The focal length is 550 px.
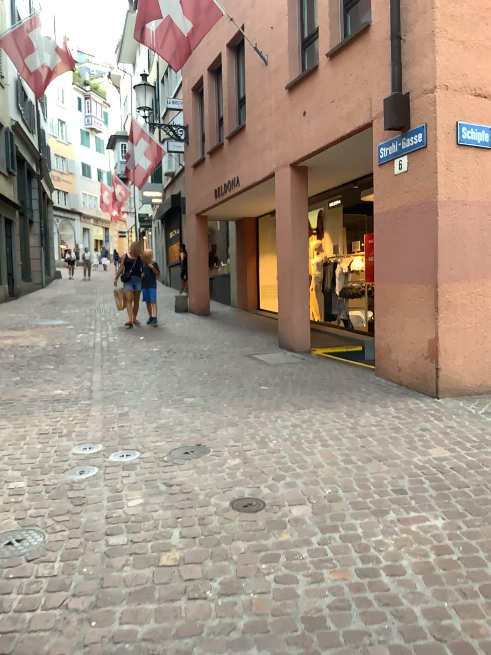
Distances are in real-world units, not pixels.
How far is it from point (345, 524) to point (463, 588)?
655 mm

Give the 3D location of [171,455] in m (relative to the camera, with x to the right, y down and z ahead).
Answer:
(-0.49, 0.91, 3.71)

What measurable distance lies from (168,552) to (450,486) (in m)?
1.62

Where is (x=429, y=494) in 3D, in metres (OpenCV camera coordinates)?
(1.01, 0.94, 2.99)

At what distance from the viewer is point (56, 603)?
2.11 meters

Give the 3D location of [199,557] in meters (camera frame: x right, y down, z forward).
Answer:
(-0.20, 1.04, 2.41)

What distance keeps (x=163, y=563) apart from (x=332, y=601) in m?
0.75

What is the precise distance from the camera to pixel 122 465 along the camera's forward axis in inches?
139

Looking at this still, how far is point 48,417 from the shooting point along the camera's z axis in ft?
14.8

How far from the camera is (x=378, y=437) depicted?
3.97 m

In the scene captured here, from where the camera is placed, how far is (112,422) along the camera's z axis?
14.5 ft

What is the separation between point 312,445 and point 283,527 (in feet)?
4.00

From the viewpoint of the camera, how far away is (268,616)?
2004mm

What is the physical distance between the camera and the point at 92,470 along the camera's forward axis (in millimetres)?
3436

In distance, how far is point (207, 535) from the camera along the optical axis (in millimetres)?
2621

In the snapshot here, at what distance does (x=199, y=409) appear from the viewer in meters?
4.82
